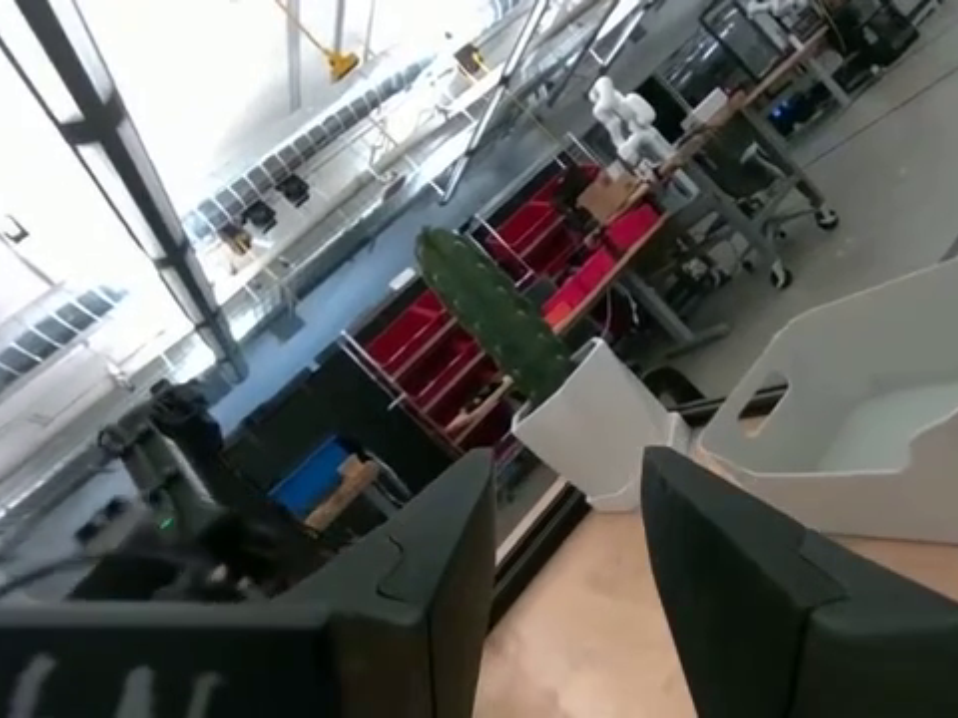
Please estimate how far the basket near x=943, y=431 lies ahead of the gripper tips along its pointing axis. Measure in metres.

0.136 m or so.

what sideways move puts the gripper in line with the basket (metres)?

Approximately 0.165 m to the right.

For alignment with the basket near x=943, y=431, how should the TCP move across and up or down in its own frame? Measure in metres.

The gripper should go 0.165 m to the right and 0.060 m down.

